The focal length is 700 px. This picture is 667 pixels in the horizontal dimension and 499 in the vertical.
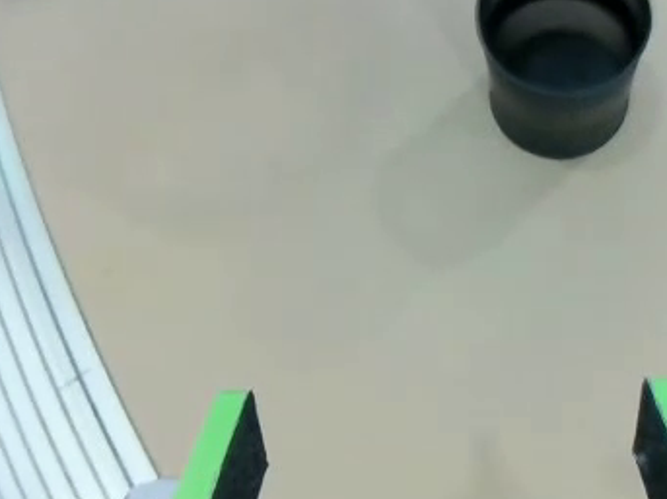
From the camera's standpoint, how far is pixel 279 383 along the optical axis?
0.409 meters

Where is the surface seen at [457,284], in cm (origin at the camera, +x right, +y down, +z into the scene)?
(6.9, 2.0, 38.8)

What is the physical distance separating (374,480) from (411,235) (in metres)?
0.141

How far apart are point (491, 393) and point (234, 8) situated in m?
0.303

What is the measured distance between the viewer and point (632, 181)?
0.368 meters

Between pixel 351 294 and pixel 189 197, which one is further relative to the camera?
pixel 189 197

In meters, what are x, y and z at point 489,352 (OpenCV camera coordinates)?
(0.084, 0.057, 0.377)

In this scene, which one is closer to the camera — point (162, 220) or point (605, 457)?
point (605, 457)

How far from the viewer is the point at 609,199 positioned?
37.1cm

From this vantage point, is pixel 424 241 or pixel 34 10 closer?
pixel 424 241

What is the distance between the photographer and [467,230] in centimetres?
39.1

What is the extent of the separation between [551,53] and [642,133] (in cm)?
7.2

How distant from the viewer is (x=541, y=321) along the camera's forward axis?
1.217ft

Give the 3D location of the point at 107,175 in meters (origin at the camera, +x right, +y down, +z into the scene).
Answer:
(-0.157, -0.049, 0.469)

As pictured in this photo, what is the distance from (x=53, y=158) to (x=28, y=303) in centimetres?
21.4

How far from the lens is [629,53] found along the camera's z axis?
340 mm

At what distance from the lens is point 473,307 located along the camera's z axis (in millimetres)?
383

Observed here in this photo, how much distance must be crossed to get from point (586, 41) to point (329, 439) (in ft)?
0.904

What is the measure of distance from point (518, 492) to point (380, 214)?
17.6cm

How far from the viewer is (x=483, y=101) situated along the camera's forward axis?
1.317 feet

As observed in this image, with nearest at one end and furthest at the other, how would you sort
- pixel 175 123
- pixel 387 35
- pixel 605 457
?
pixel 605 457 < pixel 387 35 < pixel 175 123

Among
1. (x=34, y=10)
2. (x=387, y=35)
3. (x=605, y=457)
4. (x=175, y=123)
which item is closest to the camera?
(x=605, y=457)

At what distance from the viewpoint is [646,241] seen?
0.360 meters
